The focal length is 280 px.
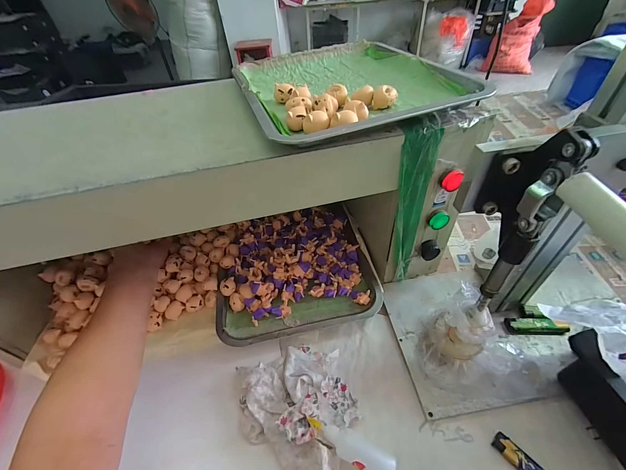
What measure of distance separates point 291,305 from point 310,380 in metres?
0.124

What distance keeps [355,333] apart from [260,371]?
153mm

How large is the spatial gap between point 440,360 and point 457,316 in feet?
0.331

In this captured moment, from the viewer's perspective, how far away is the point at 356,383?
0.390 metres

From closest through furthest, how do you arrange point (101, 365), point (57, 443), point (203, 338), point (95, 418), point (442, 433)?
point (57, 443) → point (95, 418) → point (101, 365) → point (442, 433) → point (203, 338)

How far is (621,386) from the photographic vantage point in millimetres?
276

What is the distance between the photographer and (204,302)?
468mm

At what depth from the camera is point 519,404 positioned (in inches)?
13.94

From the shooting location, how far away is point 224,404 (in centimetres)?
38.5

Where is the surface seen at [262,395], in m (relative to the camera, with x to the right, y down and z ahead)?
(-0.067, 0.210, 0.368)

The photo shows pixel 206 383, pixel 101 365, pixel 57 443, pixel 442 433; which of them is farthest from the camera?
pixel 206 383

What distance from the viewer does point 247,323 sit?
17.94 inches

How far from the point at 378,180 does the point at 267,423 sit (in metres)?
0.326

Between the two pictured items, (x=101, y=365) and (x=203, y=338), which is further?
(x=203, y=338)

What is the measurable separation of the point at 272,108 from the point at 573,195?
329 millimetres

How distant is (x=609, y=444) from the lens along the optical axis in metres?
0.309

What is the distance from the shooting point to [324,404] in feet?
1.147

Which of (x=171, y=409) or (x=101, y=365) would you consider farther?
(x=171, y=409)

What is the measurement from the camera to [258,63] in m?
0.466

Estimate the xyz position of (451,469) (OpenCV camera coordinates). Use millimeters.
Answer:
(156, 265, 318)

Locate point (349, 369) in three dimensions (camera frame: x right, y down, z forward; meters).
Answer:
(0.053, 0.193, 0.404)

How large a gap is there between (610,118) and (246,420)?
19.05 inches

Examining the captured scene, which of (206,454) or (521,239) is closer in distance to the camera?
(521,239)
